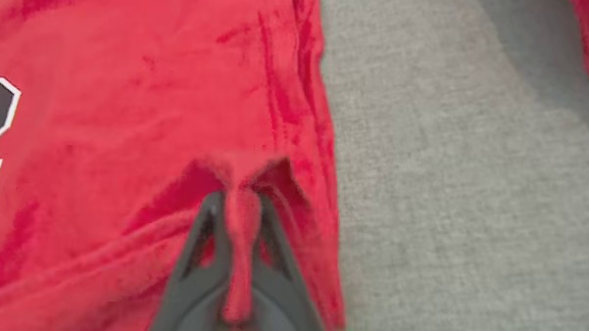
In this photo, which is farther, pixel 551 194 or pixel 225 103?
pixel 225 103

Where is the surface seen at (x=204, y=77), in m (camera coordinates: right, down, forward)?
(-0.038, -0.037, 0.201)

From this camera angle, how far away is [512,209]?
145mm

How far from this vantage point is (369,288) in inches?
5.47

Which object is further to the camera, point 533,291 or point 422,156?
point 422,156

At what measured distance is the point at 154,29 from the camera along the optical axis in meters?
0.227

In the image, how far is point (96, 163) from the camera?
0.179 meters

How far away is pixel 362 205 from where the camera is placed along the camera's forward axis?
6.09 inches

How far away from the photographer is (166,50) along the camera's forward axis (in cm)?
21.6

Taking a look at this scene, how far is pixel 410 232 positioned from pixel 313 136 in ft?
0.150

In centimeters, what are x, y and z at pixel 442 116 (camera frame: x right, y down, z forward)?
(4.9, -1.7, 16.9)

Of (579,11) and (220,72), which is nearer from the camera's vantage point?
(579,11)

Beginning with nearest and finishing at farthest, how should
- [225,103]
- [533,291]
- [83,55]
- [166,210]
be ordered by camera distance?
1. [533,291]
2. [166,210]
3. [225,103]
4. [83,55]

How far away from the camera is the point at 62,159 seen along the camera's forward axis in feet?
0.599

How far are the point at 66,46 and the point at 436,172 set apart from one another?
0.607ft

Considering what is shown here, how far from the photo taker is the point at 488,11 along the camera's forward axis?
197mm

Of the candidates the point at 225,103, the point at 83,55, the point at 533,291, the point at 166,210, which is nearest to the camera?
the point at 533,291

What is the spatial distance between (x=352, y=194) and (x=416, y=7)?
0.094 meters

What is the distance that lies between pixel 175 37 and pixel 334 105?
8.8 centimetres

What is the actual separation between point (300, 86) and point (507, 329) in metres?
0.103

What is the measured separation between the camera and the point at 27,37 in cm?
24.5

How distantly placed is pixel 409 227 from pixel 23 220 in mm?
138

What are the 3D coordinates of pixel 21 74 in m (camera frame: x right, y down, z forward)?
(-0.135, -0.045, 0.225)
